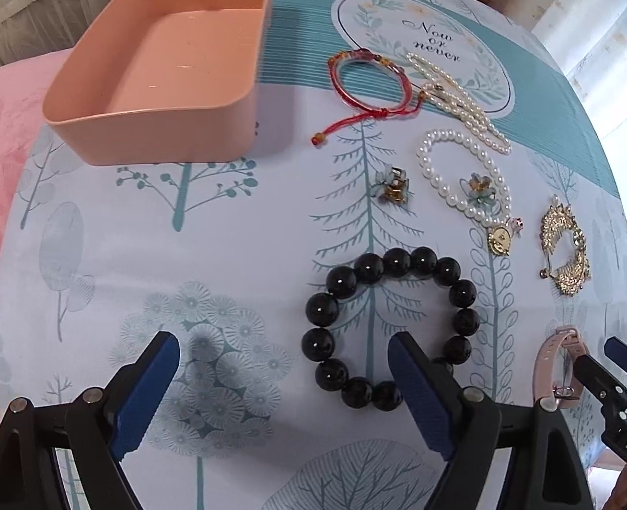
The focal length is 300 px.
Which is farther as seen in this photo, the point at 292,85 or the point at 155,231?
the point at 292,85

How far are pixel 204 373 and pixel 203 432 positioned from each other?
31 mm

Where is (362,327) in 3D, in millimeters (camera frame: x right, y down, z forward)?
(24, 36, 142)

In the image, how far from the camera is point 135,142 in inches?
4.82

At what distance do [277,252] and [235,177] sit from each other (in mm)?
47

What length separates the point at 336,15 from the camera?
20.6 centimetres

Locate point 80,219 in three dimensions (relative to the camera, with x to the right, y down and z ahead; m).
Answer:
(-0.132, -0.020, 0.130)

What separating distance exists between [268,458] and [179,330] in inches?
3.05

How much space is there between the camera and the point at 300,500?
114 mm

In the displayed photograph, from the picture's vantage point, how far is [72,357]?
0.366 ft

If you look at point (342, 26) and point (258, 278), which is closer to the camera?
point (258, 278)

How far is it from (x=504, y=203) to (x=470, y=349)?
0.105 metres

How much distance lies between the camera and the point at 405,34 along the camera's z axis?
21.5cm

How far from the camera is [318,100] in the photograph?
172mm

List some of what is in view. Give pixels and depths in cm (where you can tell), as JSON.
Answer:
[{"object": "peach tray", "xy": [162, 135], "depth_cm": 12.1}, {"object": "pearl bracelet", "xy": [464, 172]}, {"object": "tree-print tablecloth", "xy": [215, 245], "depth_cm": 14.0}, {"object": "black bead bracelet", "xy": [390, 326]}]

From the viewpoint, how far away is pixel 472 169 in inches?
7.10

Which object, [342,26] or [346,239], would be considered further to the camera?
[342,26]

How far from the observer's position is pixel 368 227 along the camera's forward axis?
0.509ft
